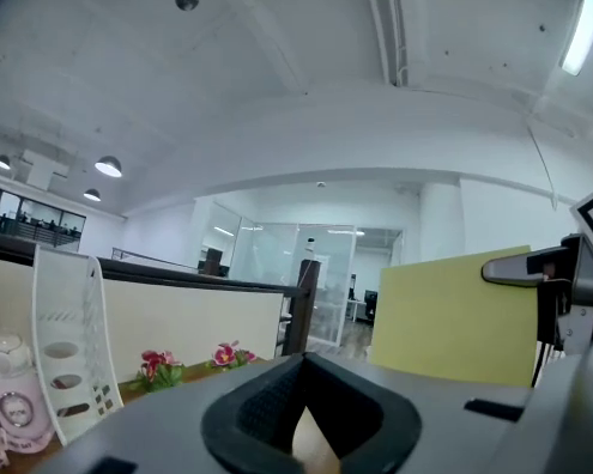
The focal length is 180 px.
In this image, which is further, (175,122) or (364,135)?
(175,122)

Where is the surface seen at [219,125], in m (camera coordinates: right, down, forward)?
(-1.296, -1.947, 2.780)

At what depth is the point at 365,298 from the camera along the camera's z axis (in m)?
5.35

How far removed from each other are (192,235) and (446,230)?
3702mm

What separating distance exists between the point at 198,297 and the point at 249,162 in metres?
2.04

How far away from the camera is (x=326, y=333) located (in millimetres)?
3151

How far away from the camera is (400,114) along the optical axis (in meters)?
1.51

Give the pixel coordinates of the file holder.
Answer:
(71, 341)

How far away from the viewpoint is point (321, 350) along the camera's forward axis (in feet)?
8.89

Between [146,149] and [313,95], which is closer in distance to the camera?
[313,95]

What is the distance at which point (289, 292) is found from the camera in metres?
1.13

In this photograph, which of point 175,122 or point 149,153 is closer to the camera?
point 175,122

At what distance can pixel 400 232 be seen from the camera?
127.24 inches

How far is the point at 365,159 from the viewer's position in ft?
5.03

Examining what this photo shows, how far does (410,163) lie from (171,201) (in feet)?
12.48

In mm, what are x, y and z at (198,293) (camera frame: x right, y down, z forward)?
(-299, 166, 490)

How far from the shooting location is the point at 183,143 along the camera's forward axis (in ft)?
10.79

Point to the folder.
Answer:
(457, 318)

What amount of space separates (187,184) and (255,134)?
55.78 inches
